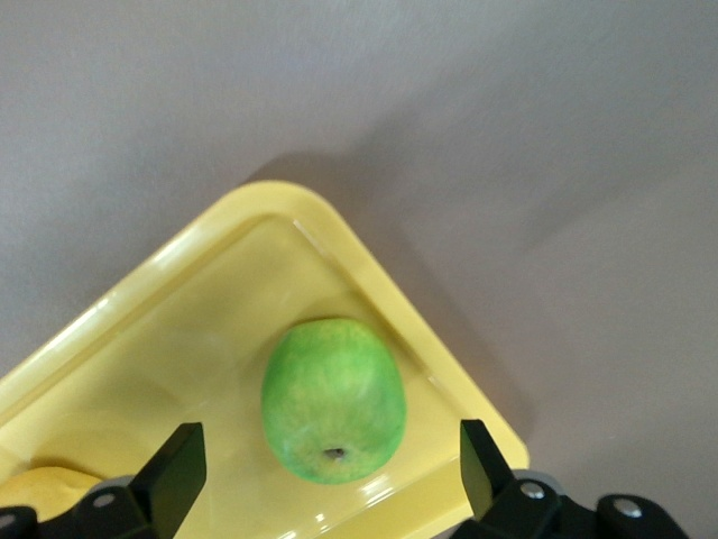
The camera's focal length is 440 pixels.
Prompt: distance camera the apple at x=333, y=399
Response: 199 mm.

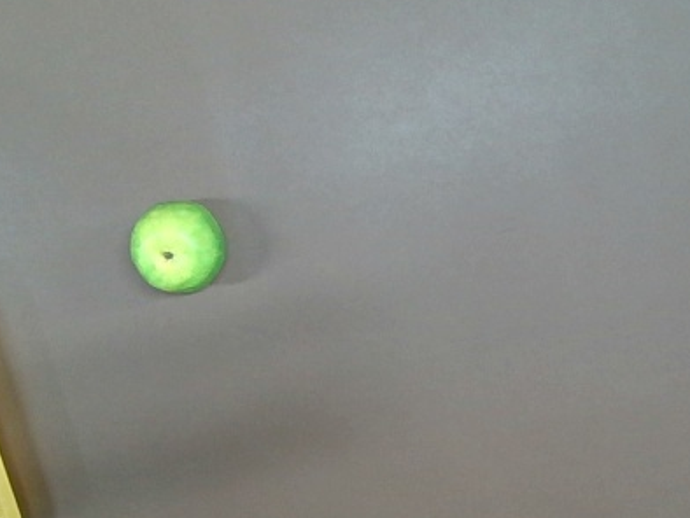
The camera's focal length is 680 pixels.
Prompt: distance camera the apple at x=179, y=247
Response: 555 mm.

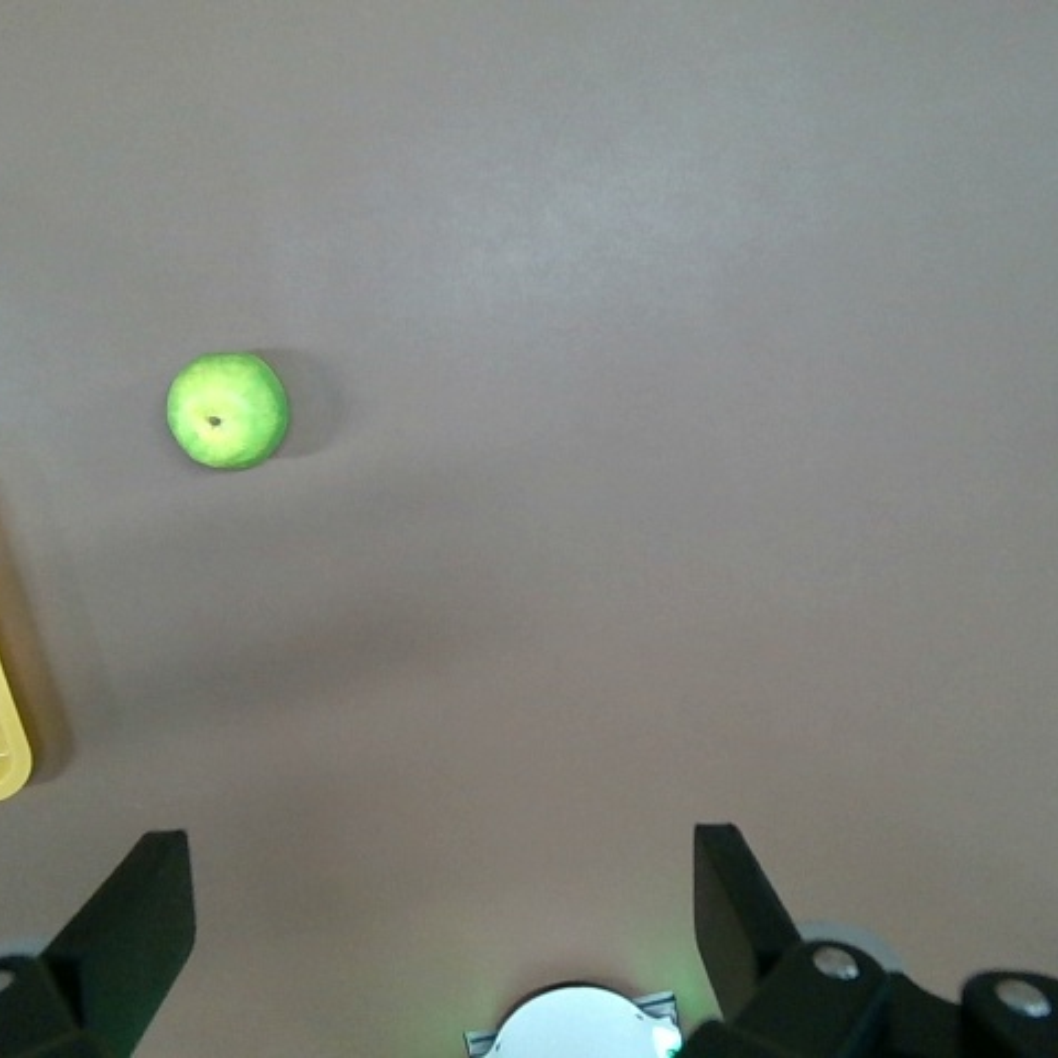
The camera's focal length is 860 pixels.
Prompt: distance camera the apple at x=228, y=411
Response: 548 mm.

